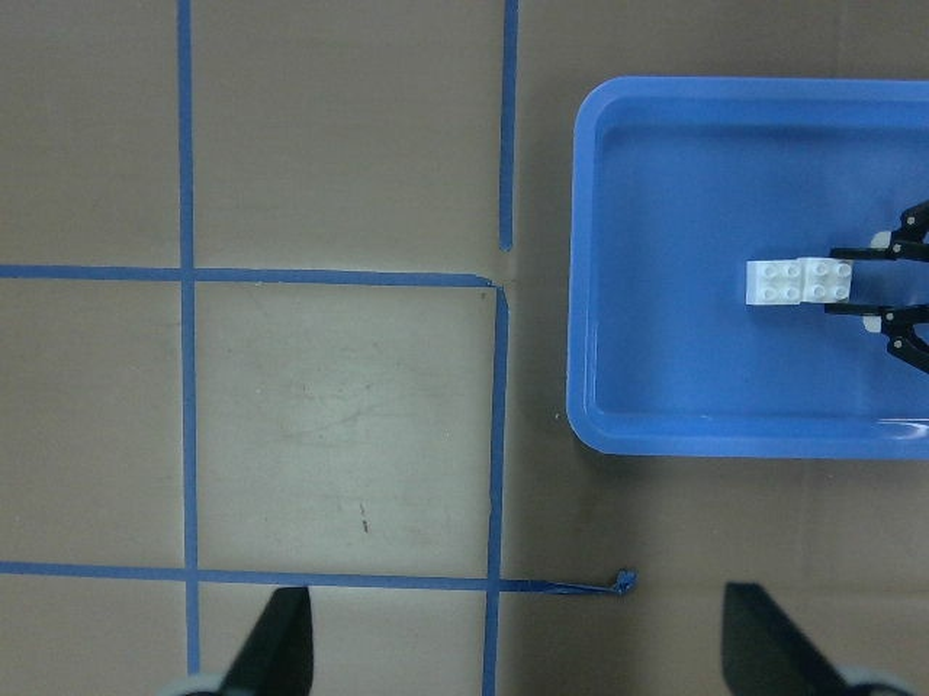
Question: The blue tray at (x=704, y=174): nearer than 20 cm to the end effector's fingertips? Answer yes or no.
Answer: no

